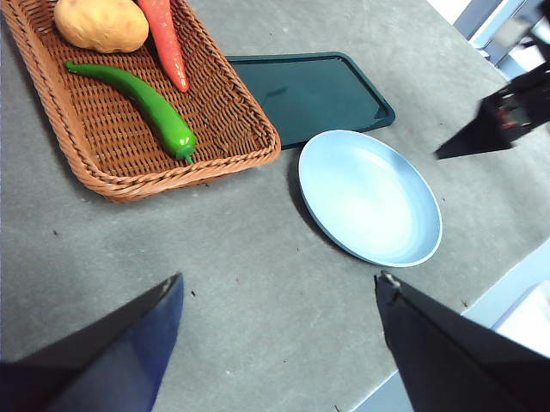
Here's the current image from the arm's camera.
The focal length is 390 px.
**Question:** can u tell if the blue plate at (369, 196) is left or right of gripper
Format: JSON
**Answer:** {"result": "right"}

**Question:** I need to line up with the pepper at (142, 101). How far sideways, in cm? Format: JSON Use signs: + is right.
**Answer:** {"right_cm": -13.9}

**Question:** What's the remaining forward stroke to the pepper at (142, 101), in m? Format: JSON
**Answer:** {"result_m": 0.288}

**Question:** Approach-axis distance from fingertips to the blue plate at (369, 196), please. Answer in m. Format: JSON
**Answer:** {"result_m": 0.355}

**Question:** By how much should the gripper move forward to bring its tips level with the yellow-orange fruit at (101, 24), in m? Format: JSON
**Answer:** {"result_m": 0.324}

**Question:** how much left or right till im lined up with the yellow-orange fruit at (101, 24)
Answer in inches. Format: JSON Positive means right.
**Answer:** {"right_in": -7.2}

